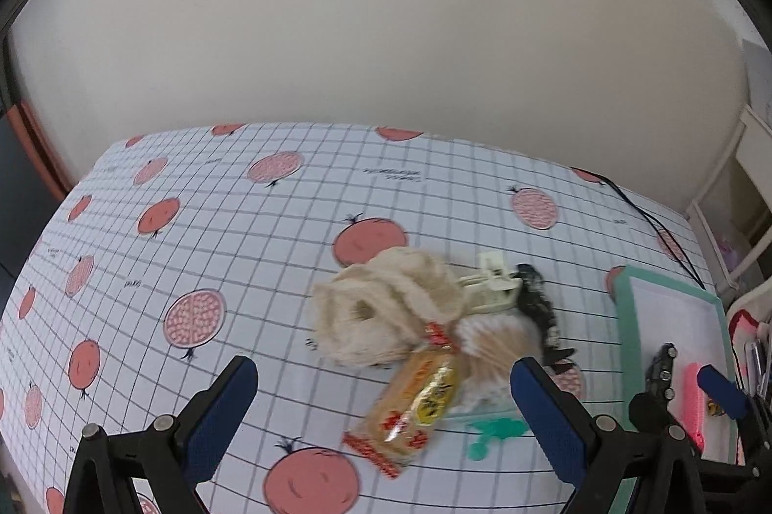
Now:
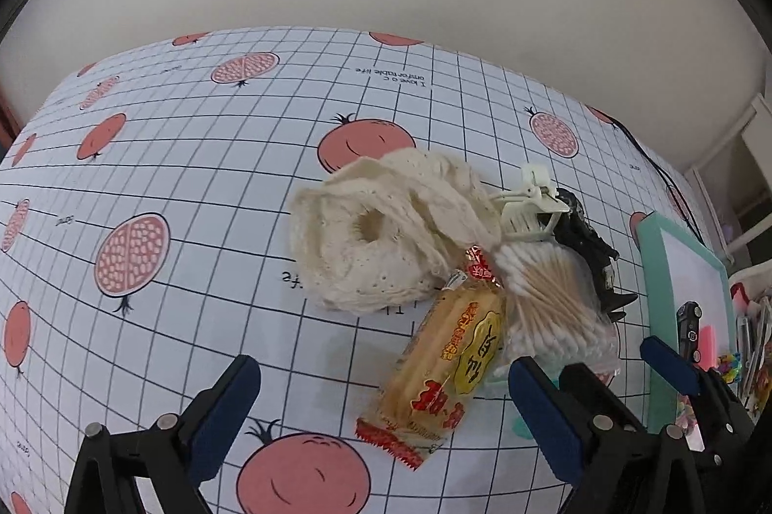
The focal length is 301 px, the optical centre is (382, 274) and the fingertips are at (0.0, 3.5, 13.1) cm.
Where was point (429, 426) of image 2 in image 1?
[400, 446]
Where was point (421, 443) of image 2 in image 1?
[396, 459]
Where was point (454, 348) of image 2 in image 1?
[411, 391]
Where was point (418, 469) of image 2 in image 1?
[396, 479]
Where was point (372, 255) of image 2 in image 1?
[364, 329]
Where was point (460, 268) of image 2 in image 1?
[425, 337]
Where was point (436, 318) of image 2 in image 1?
[404, 372]
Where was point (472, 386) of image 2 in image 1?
[431, 419]
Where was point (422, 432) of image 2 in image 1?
[395, 450]
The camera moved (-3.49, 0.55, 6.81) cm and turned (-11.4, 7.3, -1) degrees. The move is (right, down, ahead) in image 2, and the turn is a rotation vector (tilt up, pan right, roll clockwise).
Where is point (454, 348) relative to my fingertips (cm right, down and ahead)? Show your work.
Same point in image 1: (411, 391)
Lens distortion: small
With the camera's turn undone = (411, 391) rotated by (11.4, -7.3, 1) degrees = (370, 326)
Shift in x = 370 - 454 = -84 px
Pixels from centre = 370 - 382 = -12 px
Depth = (focal length · move right - pixels from centre · move ahead) / shift = (301 · (-3.49) - (-12) · 6.81) / (-84) = (-1050.49 - (-81.72)) / (-84) = -968.77 / (-84) = 11.5 cm
Right of the camera ≈ 2.9 cm
Down from the camera ≈ 2.9 cm
From the fingertips = (right, down, depth) - fingertips = (2.9, 2.9, 11.5) - (0.0, 3.5, 13.1) = (2.9, -0.6, -1.6) cm
Would closing now pinch that exact spot? maybe
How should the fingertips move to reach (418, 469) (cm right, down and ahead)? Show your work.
Same point in image 1: (396, 479)
Lens distortion: too large to triangulate
Depth ≈ 13.1 cm
Right of the camera ≈ 1.9 cm
Down from the camera ≈ 10.0 cm
From the fingertips = (right, down, depth) - fingertips = (1.9, 10.0, 13.1) - (0.0, 3.5, 13.1) = (1.9, 6.5, 0.0) cm
Would closing now pinch that exact spot? no
